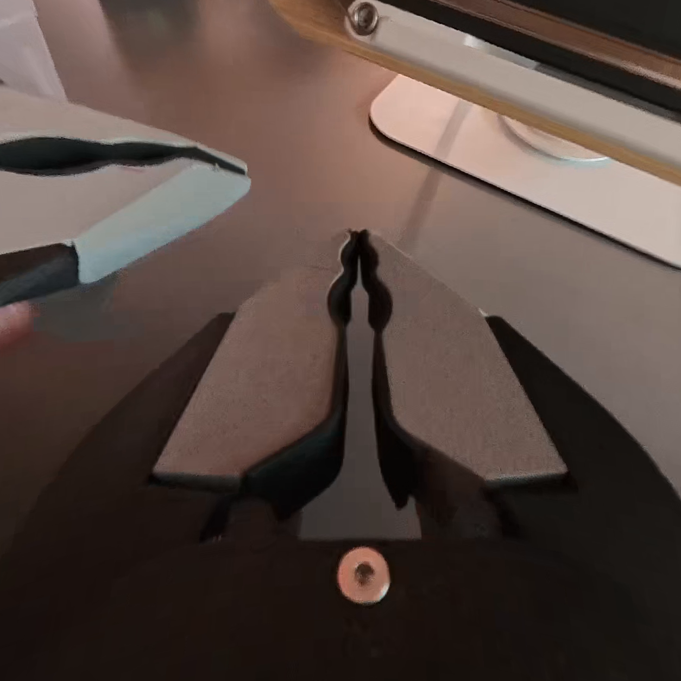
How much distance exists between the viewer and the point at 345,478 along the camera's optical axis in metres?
0.173

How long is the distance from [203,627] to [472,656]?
0.028 meters

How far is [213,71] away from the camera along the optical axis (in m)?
0.274

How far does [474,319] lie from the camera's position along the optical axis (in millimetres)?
94

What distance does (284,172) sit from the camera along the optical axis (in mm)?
238

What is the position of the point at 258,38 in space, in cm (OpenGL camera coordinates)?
(-6.1, 22.7, -29.6)

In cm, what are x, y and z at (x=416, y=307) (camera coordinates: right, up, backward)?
(1.8, 0.9, -9.8)

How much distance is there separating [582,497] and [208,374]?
0.064 m

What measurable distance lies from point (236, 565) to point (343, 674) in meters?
0.016

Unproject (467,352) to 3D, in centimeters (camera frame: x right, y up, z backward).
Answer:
(2.5, -0.1, -8.7)

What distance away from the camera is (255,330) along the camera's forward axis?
0.306ft

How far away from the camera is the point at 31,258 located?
3.64 inches

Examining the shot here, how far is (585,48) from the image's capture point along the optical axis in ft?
0.438

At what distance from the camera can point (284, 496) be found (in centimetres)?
7.4

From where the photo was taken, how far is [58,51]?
271mm
